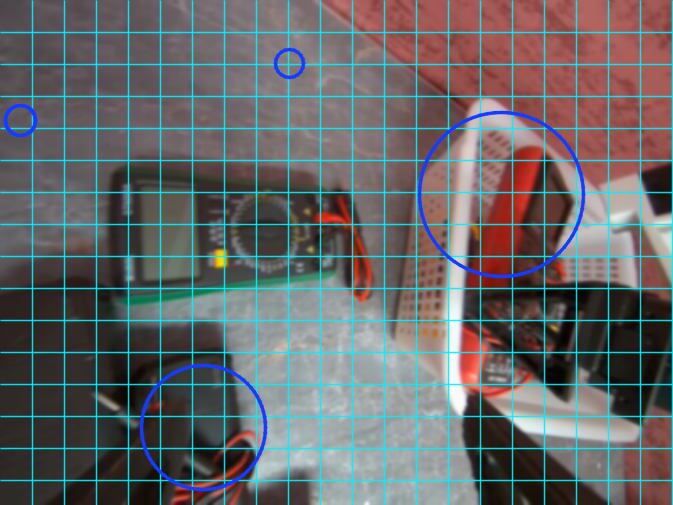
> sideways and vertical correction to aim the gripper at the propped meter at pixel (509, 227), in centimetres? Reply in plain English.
You'd go 14.4 cm to the right and 0.3 cm up.
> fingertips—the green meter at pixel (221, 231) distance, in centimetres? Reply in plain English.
15.4 cm, roughly.
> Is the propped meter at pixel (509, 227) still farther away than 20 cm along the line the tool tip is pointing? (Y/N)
N
